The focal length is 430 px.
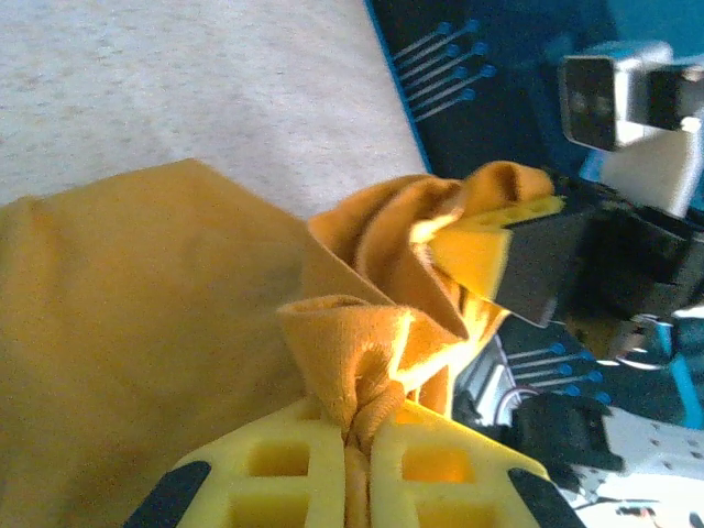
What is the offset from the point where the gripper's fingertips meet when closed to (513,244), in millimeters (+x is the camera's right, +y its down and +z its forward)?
(68, -42, 90)

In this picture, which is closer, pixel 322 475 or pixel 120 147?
pixel 322 475

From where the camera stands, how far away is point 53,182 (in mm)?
202

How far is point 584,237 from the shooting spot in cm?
18.8

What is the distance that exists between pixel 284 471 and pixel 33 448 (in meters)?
0.142

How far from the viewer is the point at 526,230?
0.180 metres

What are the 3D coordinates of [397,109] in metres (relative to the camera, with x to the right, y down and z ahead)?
(0.069, -0.233, 0.646)

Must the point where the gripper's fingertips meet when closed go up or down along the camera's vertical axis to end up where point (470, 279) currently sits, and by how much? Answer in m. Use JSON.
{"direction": "up", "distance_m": 0.027}

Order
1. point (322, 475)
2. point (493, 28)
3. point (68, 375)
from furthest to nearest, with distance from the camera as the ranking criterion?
point (493, 28) > point (68, 375) > point (322, 475)

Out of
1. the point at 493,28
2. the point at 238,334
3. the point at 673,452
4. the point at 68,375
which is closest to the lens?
the point at 68,375

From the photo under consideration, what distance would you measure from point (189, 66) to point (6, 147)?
14.8 centimetres

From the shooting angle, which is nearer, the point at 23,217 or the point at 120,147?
the point at 23,217

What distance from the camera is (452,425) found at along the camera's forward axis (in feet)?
0.250

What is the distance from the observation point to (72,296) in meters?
0.185

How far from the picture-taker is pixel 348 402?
76 millimetres

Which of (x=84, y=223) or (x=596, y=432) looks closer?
(x=84, y=223)

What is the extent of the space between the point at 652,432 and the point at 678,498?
50mm

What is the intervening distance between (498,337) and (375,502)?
2.351ft

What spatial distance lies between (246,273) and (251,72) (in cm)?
20.3

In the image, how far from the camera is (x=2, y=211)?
180 mm

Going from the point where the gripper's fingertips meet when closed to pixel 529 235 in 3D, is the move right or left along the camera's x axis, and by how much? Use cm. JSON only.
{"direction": "right", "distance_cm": 7.4}

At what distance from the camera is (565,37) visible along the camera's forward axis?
59.3 centimetres

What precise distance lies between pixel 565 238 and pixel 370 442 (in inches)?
5.88

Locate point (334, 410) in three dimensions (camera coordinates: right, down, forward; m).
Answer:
(-0.003, 0.026, 0.077)

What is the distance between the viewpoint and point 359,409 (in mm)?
80

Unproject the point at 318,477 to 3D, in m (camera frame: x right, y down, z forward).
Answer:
(-0.005, 0.030, 0.061)

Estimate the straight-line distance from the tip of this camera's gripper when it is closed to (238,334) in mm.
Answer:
149
